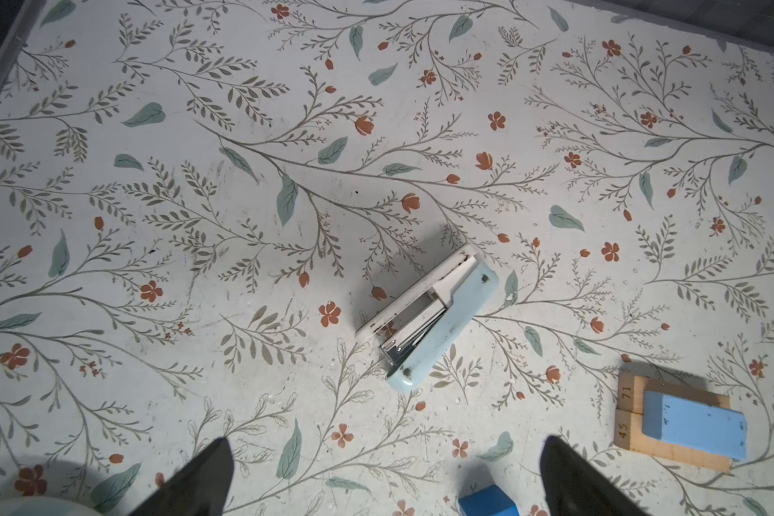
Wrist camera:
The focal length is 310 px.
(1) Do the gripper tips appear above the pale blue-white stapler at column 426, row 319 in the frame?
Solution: No
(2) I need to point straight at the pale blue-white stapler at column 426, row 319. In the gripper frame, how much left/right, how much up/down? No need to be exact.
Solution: 0.03 m right, 0.03 m down
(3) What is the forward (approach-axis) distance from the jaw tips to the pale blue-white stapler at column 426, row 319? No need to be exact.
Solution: Approximately 0.11 m
